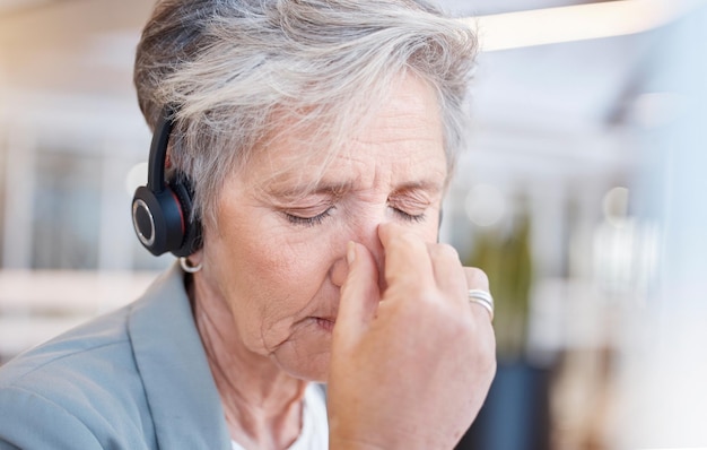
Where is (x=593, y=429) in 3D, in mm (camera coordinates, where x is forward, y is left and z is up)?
(4473, -1496, -1270)

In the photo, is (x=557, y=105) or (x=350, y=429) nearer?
(x=350, y=429)

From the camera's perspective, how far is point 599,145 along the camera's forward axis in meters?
7.45

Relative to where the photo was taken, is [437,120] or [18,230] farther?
[18,230]

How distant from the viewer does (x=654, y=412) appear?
2947mm

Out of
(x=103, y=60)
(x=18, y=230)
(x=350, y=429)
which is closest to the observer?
(x=350, y=429)

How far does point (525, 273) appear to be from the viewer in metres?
3.37

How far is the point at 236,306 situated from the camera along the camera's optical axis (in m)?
1.09

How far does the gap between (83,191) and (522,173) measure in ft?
14.6

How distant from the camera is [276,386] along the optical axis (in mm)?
1274

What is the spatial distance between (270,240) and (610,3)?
2109 millimetres

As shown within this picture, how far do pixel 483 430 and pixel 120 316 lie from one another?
7.76 feet

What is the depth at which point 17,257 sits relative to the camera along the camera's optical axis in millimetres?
6539

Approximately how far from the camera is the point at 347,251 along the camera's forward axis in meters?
1.01

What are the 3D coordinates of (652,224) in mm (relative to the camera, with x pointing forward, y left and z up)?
(3771, -1570, 3)

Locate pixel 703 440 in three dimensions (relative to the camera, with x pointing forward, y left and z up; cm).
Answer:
(236, -115, -71)

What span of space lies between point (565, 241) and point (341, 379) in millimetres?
7761

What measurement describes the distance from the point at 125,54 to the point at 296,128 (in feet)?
14.7

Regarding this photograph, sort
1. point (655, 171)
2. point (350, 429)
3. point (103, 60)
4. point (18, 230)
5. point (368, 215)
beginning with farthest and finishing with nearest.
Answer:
point (18, 230) → point (103, 60) → point (655, 171) → point (368, 215) → point (350, 429)

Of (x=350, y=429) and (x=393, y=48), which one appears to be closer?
(x=350, y=429)

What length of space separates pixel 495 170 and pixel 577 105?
4.03 ft

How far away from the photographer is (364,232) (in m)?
1.03

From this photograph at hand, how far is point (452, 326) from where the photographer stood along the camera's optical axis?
800mm
